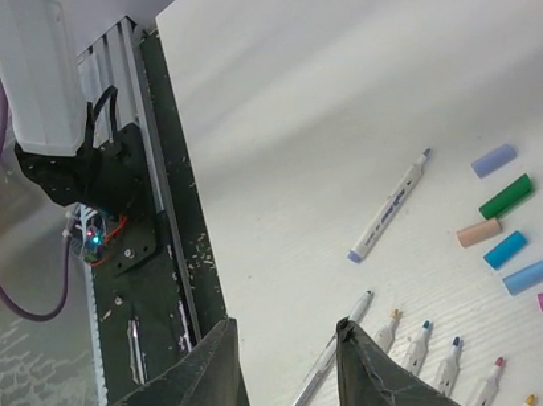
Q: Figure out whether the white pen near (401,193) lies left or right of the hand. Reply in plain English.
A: Right, that's it.
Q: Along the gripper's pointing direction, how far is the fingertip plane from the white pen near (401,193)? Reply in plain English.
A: That'd be 236mm.
